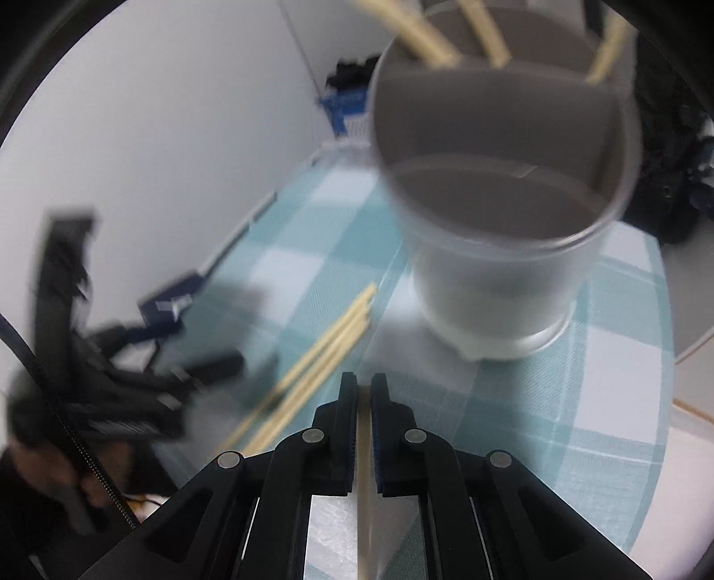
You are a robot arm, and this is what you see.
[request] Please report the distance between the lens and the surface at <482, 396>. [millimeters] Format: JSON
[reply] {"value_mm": 148}
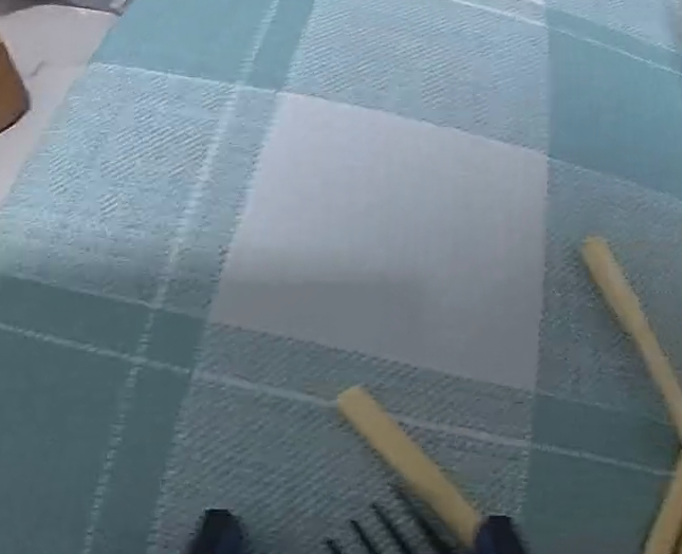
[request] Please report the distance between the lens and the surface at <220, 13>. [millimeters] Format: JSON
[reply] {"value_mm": 190}
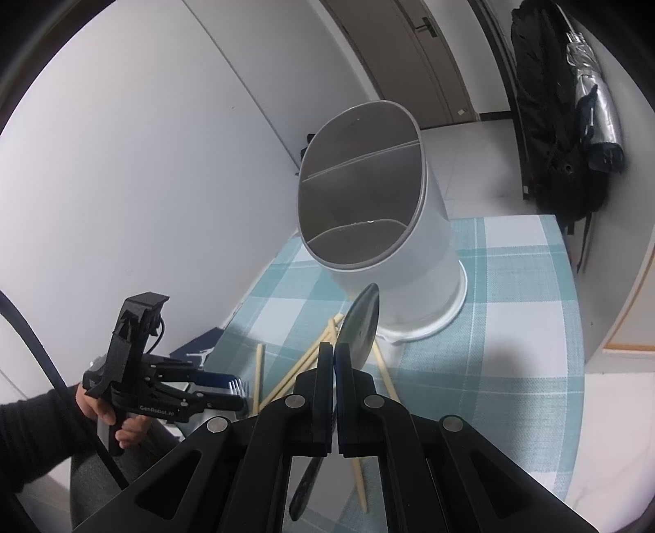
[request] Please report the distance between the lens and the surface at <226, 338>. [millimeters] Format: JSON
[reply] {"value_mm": 354}
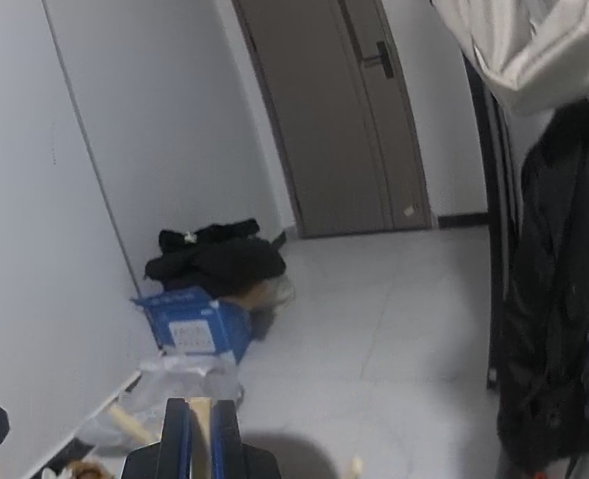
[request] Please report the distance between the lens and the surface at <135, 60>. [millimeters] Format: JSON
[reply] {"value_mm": 1568}
